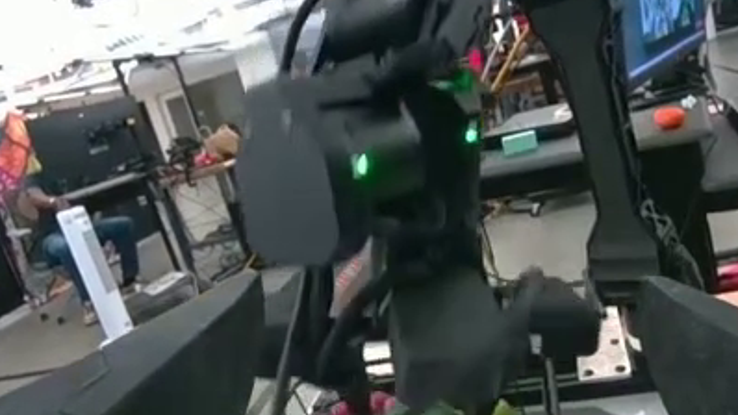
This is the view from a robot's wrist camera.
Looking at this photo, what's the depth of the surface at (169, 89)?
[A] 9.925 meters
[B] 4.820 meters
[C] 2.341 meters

B

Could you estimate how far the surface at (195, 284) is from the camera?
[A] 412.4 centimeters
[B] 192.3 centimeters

A

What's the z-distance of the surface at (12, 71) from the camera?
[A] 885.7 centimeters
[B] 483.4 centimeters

B

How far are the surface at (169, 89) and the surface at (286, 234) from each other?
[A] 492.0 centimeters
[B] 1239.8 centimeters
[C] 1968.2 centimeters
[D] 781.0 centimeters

A

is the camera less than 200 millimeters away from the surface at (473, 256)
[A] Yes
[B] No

B

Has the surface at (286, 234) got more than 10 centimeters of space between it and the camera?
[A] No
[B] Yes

B

